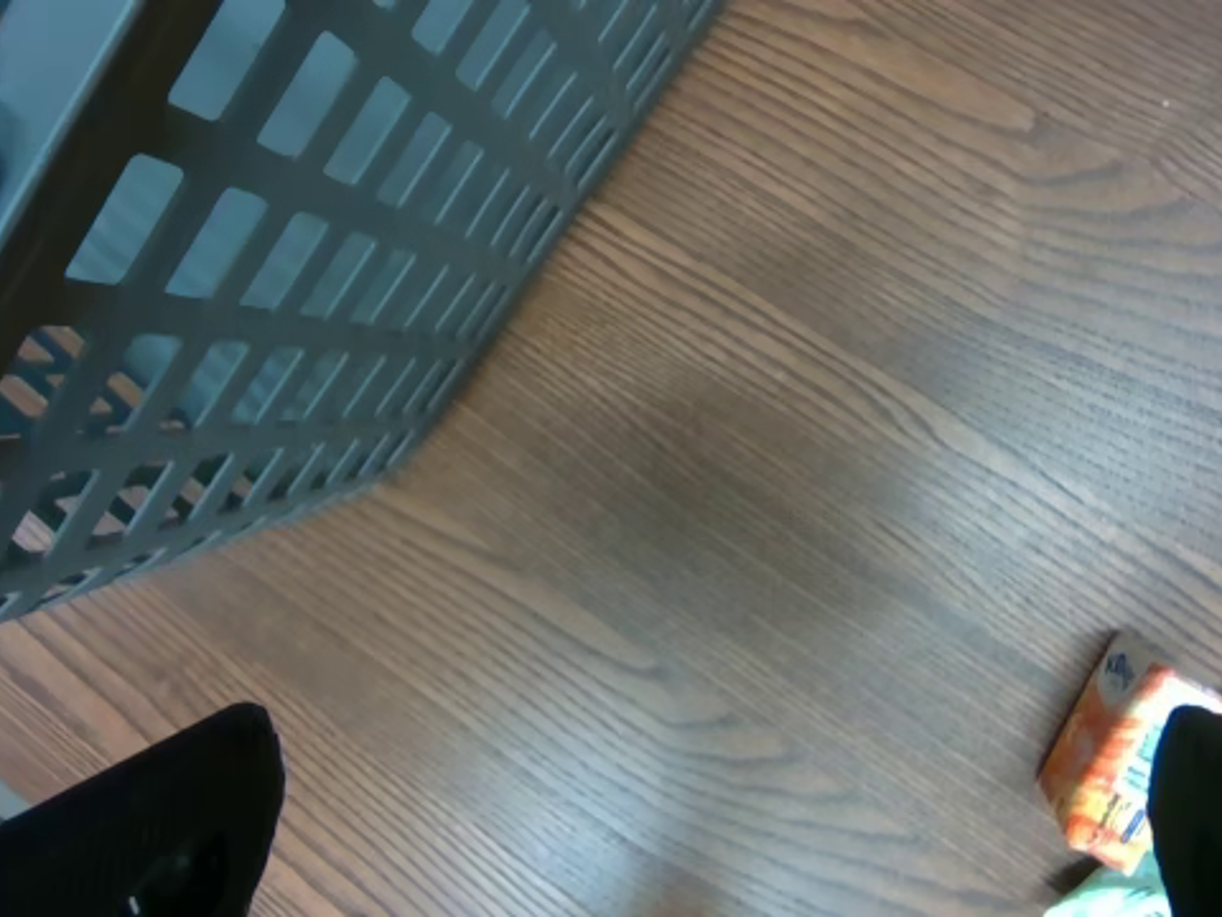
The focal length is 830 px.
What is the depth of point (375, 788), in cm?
40.3
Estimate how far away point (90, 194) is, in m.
0.134
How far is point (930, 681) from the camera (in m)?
0.355
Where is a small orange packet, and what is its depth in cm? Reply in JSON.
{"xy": [1098, 762], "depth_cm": 29.8}
